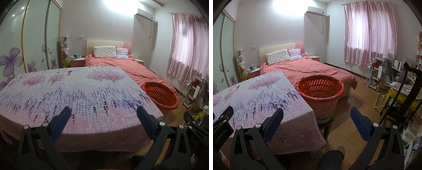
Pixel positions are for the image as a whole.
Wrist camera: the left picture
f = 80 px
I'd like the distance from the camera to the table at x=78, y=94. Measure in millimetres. 340 millimetres.
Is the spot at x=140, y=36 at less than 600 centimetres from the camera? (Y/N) Y.
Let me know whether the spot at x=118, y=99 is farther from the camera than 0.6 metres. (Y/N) N.
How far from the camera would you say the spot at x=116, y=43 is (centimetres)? 221.4 centimetres.
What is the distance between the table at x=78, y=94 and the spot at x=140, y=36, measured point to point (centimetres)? 295.5 centimetres.
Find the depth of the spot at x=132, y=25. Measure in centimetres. 203.1 centimetres.
